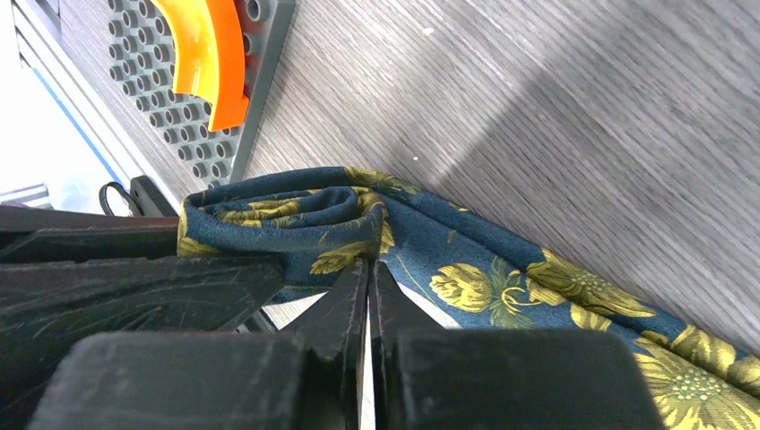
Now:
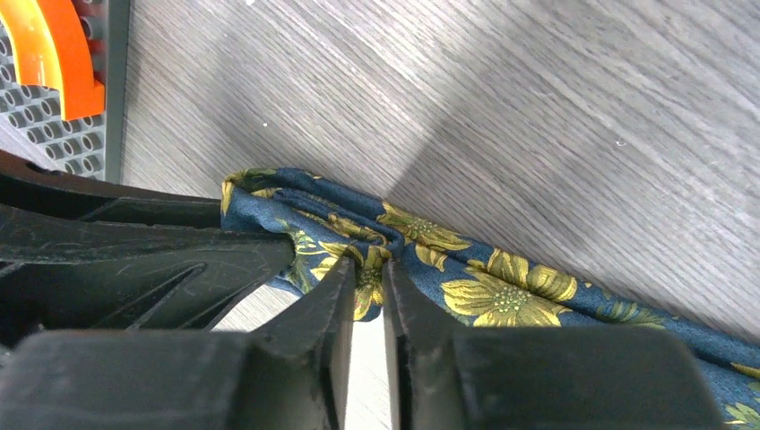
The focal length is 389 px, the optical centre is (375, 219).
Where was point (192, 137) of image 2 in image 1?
[327, 158]
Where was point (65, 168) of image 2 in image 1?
[192, 170]
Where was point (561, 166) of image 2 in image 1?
out of view
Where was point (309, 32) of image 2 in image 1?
[494, 70]
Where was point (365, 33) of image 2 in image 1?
[567, 78]
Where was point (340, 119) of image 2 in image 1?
[509, 166]
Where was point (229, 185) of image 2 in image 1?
moved
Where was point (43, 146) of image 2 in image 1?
[176, 147]
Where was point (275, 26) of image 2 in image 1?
[453, 59]
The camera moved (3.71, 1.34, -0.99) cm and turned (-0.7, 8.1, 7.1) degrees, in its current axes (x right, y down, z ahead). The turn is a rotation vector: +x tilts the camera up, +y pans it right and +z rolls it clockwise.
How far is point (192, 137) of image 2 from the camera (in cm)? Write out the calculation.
Same point in image 1: (327, 158)
Lens distortion: small
With the camera's turn undone = (327, 158) rotated by (0.7, -8.1, -7.1) degrees = (262, 161)
Parallax in x = 262 - 192 = 70 px
Pixels from centre = 262 - 375 = -113 px
Depth = (focal length × move right - pixels from centre × move ahead) / parallax = (389 × 3.71 - (-113) × (-0.99)) / 70 = (1443.19 - 111.87) / 70 = 1331.32 / 70 = 19.0 cm
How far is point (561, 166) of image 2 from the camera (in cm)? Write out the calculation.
Same point in image 1: out of view, so can't triangulate
Depth ≈ 11.7 cm
